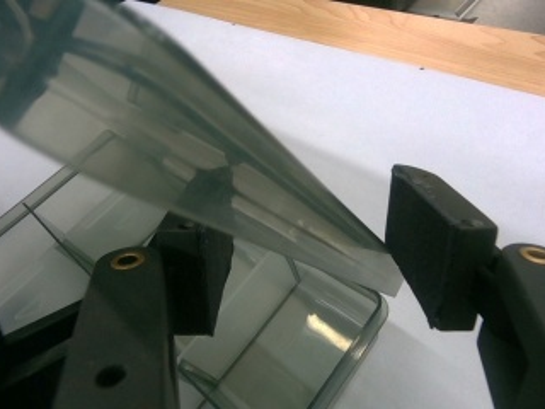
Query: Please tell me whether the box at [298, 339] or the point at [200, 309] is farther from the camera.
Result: The box at [298, 339].
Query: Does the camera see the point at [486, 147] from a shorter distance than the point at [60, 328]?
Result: No.
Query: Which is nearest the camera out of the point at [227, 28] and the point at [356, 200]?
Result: The point at [356, 200].
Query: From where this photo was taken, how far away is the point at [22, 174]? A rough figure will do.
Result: 30 cm.
